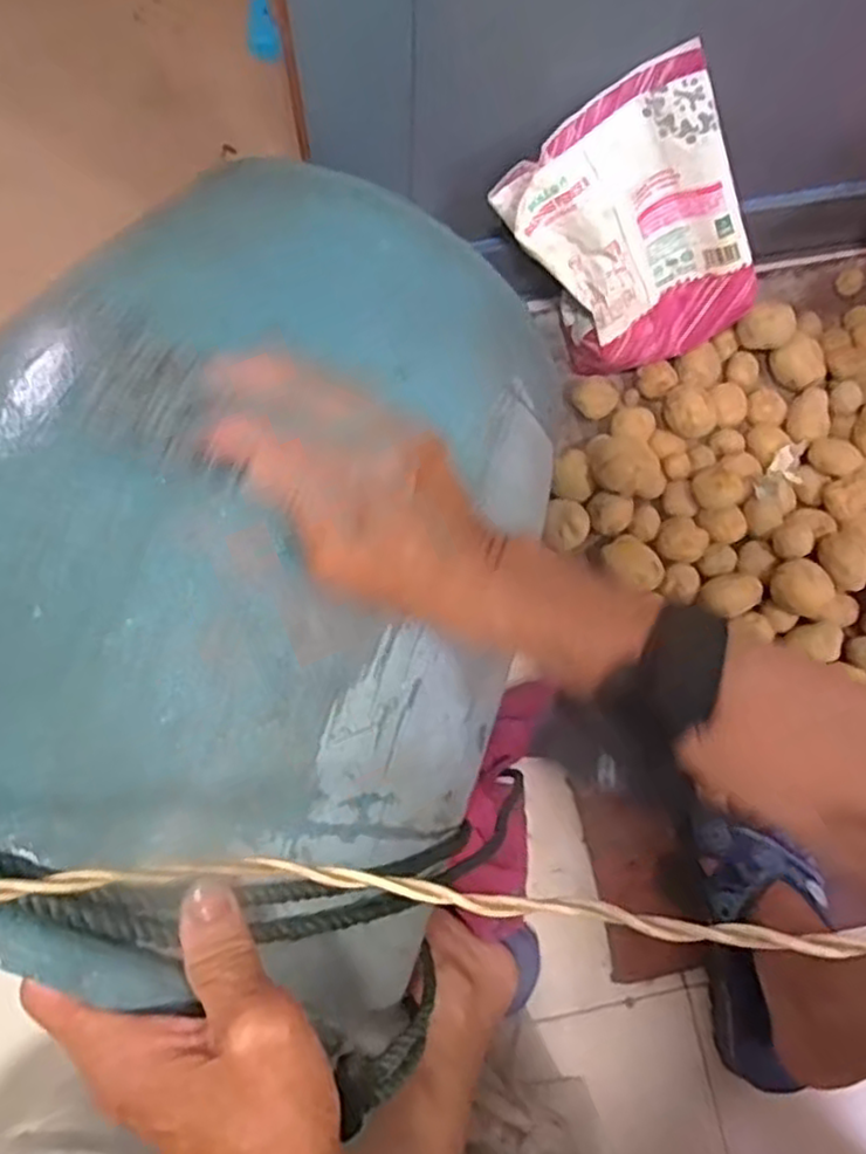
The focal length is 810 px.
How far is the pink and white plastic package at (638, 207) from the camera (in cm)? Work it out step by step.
Edge pixels: (586, 103), (709, 340)
Real size ~ 19.3 cm
Size in pixels = sqrt((709 - 586)**2 + (340 - 103)**2) = 267 px
Distance = focal length * real size / size in pixels = 810 * 19.3 / 267 = 58.6 cm
